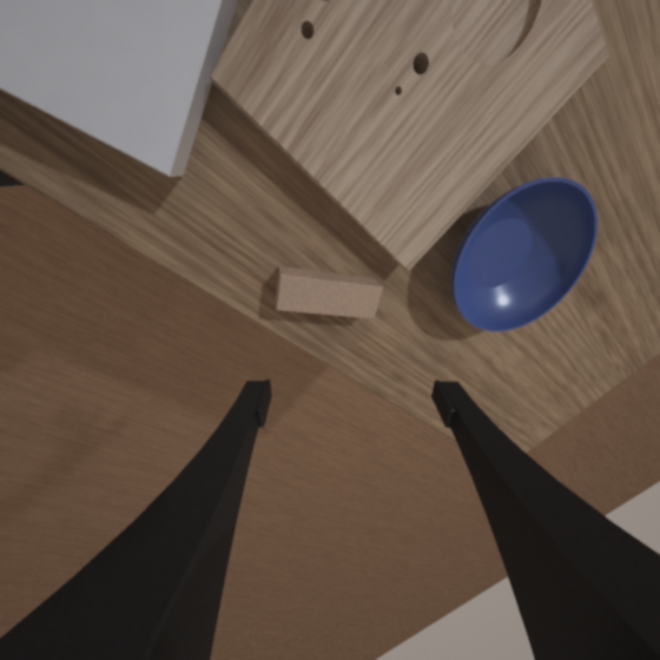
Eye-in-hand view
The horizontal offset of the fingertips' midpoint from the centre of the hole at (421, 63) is 5.5 inches.
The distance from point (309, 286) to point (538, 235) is 7.6 inches.
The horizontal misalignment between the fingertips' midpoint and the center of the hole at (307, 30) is 5.3 inches.
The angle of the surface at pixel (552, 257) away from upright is 53°.
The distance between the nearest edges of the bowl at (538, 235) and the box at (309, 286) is 2.0 inches.
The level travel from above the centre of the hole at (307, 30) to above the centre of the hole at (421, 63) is 2.4 inches.
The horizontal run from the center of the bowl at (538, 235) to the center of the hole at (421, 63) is 5.8 inches.
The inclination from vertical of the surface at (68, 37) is 90°.
